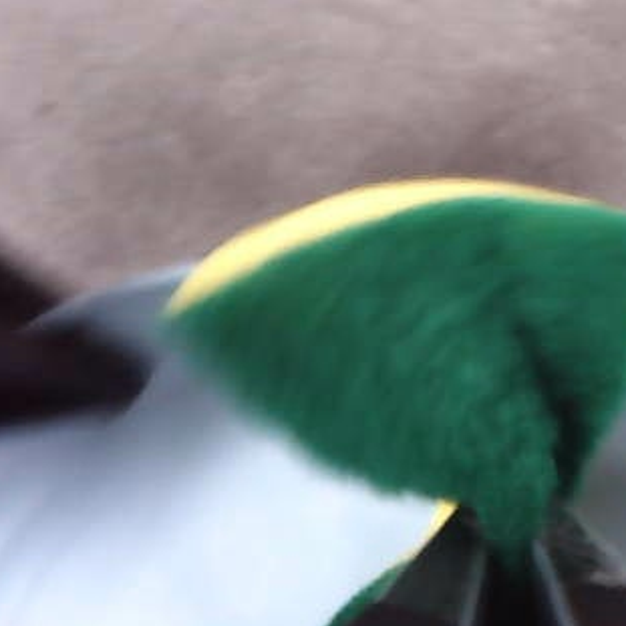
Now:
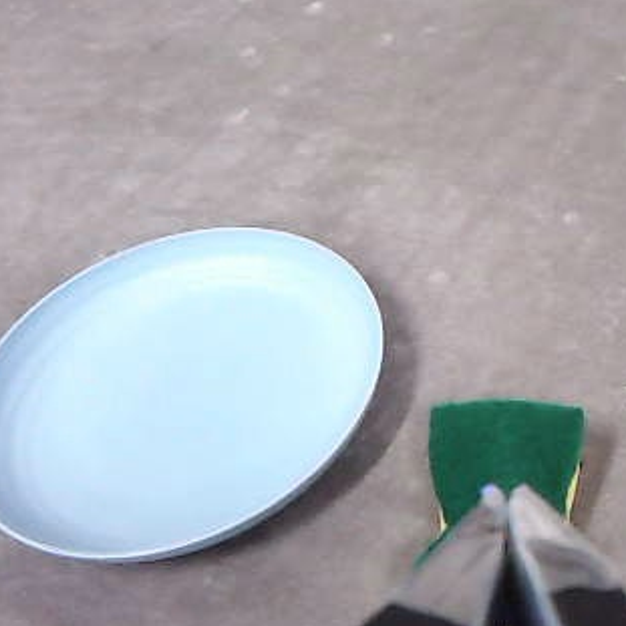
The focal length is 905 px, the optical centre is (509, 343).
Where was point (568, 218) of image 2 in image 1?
out of view
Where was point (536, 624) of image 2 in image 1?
on the gripper
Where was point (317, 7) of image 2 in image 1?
out of view
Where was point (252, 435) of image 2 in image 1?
hidden
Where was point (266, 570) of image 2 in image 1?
out of view
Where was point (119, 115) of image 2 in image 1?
out of view
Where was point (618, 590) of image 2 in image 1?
on the gripper
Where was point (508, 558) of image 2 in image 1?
on the gripper
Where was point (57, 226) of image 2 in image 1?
out of view
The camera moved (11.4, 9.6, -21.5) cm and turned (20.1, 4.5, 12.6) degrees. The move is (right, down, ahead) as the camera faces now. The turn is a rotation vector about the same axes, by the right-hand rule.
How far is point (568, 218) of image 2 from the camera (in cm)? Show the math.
In image 1: out of view, so can't triangulate
Depth by eye ≈ 51.5 cm
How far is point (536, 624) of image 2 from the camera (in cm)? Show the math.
In image 1: it moves with the camera, so can't triangulate
Depth by eye ≈ 9.9 cm
